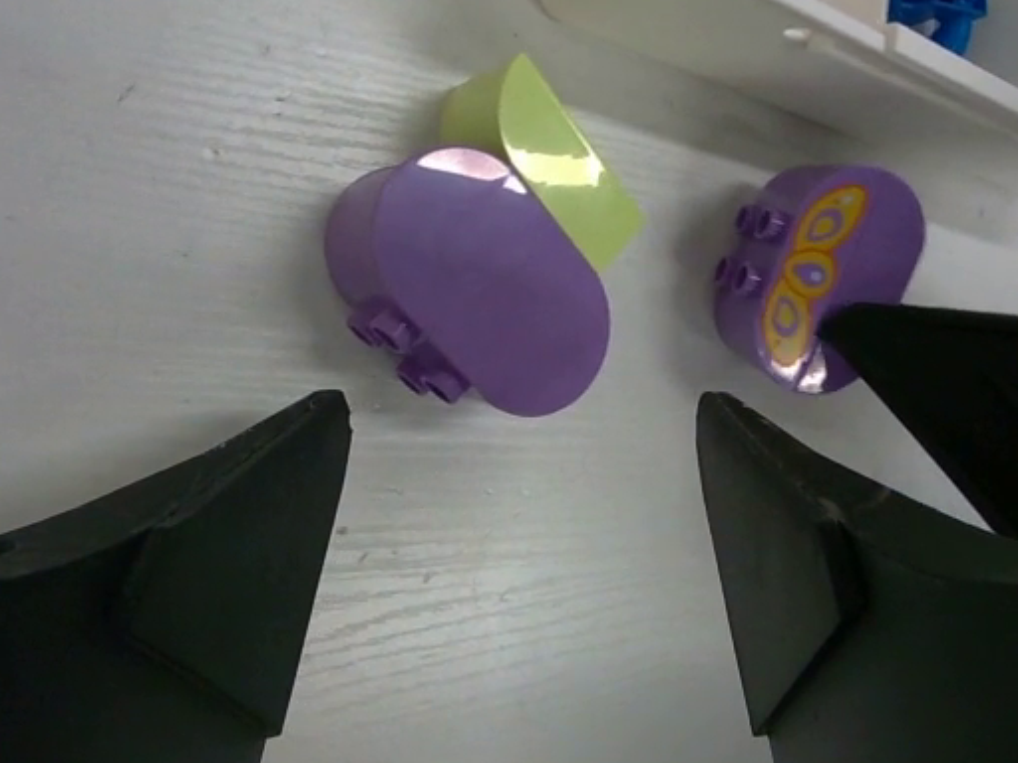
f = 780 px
(1) Is the 8 cm opening of the gripper too small for the rounded purple lego seen at (x=460, y=277)?
Solution: No
(2) Toward the rounded purple lego seen at (x=460, y=277) in the image: is the yellow-green block seen at (x=508, y=114) moved up or down?
Solution: Down
